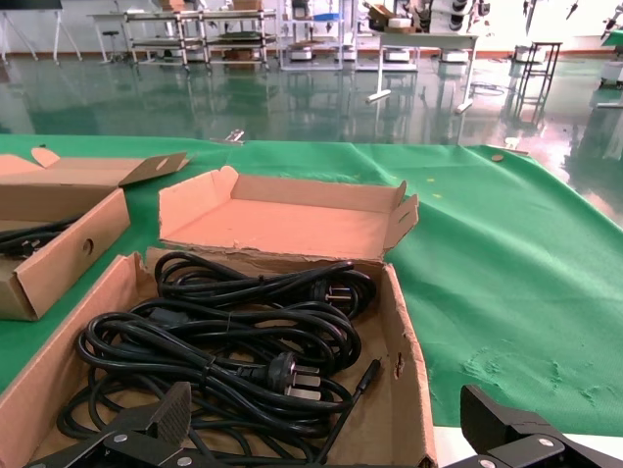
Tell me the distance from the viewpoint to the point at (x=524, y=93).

From the viewpoint of this photo, the point at (x=524, y=93) is 3.49 metres away.

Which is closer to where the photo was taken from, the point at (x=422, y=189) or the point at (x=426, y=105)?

In this photo, of the point at (x=422, y=189) and the point at (x=426, y=105), the one closer to the camera is the point at (x=422, y=189).

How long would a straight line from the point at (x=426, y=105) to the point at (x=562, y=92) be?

The Euclidean distance from the point at (x=426, y=105) to the point at (x=562, y=92) measures 1.37 metres.

